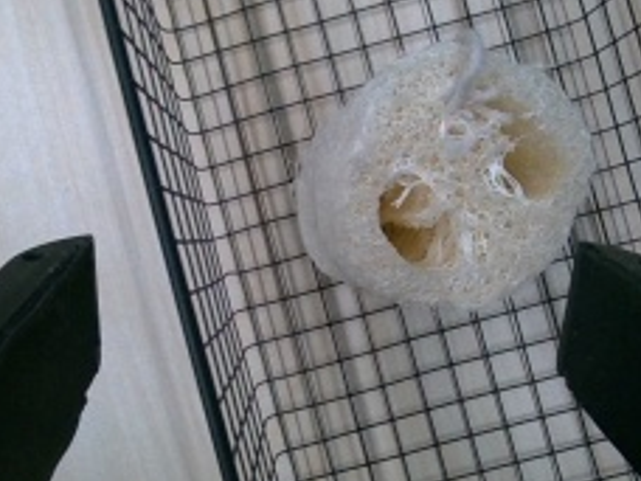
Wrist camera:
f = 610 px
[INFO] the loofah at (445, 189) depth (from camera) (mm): 143
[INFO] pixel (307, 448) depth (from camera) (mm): 224
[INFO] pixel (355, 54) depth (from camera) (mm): 223
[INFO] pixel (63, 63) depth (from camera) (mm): 219
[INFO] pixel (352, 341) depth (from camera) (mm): 224
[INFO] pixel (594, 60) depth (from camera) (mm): 225
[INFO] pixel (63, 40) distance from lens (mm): 219
